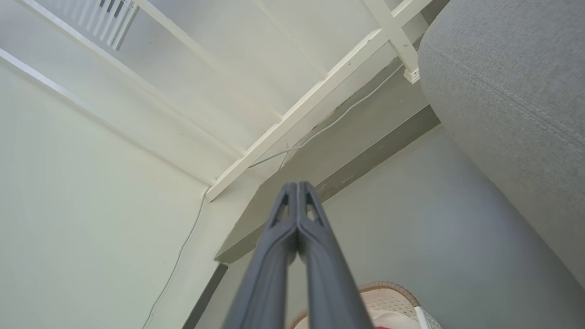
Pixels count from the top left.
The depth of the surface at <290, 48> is 87.0 cm.
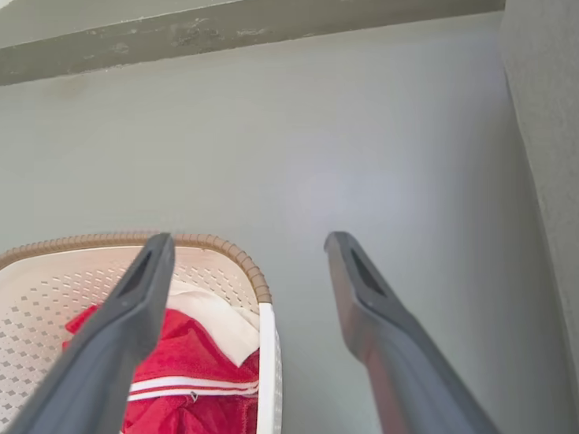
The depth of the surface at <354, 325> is 8.6 cm.
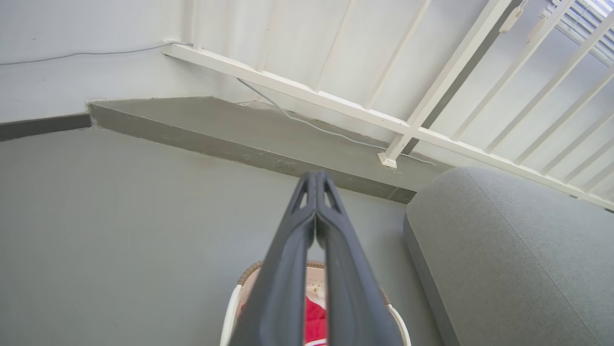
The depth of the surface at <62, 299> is 36.5 cm.
